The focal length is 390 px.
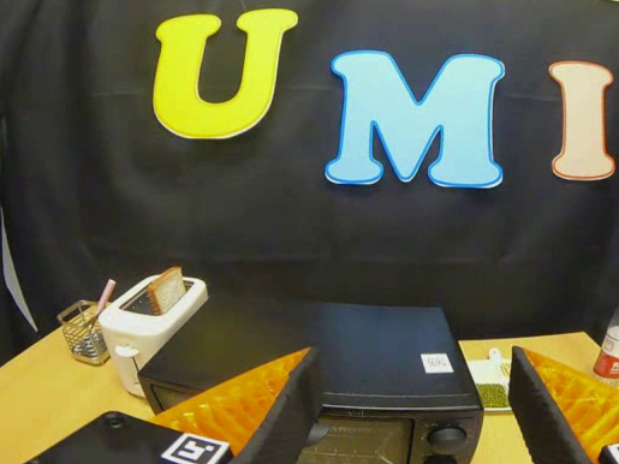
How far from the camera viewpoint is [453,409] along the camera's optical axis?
290 mm

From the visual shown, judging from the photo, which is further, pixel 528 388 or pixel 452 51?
pixel 452 51

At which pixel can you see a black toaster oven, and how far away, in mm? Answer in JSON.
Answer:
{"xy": [369, 392], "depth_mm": 328}

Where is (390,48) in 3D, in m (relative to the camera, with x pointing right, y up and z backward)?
(0.136, 0.405, -0.659)

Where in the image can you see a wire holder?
(83, 333)

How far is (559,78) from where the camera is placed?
2.028 feet

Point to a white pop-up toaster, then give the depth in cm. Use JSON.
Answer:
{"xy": [153, 326], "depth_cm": 48.2}

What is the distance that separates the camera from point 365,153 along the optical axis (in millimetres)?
715

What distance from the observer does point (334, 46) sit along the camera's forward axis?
2.204 feet

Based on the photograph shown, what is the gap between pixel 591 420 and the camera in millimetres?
71

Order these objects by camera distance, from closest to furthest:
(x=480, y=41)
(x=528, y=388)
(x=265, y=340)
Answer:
(x=528, y=388) → (x=265, y=340) → (x=480, y=41)

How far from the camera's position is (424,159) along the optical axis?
709 mm

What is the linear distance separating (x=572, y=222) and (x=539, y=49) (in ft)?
1.469

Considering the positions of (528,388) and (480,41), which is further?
(480,41)

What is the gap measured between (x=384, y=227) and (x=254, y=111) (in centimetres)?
36.4

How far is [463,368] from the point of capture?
0.352m

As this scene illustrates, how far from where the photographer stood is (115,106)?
734mm

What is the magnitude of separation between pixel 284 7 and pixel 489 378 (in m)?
0.895

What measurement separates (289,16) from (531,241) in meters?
0.742

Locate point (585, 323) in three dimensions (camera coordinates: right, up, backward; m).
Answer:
(0.647, -0.285, -0.747)
